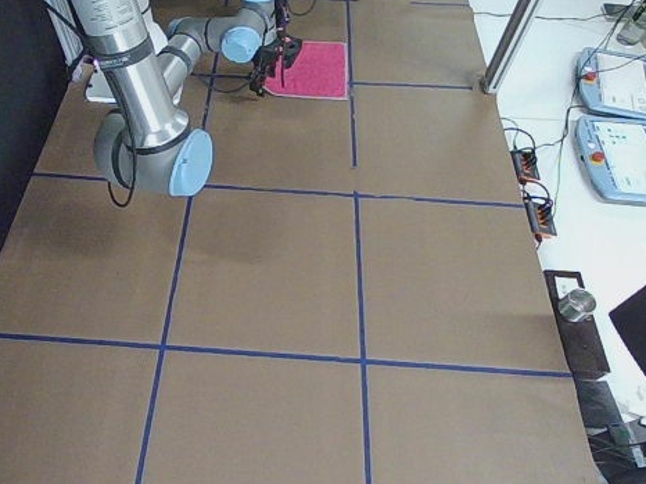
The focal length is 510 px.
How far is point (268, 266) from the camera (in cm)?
112.7
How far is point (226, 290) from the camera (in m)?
1.093
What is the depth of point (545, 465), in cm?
90.2
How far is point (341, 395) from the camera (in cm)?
97.0
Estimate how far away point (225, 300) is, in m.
1.083
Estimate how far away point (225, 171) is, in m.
1.278
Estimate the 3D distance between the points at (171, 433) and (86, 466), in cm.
15.3
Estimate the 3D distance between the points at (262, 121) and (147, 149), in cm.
60.6
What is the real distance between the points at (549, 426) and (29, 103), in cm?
144.0
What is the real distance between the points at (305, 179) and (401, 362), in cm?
48.3
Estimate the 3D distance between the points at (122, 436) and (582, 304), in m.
0.975
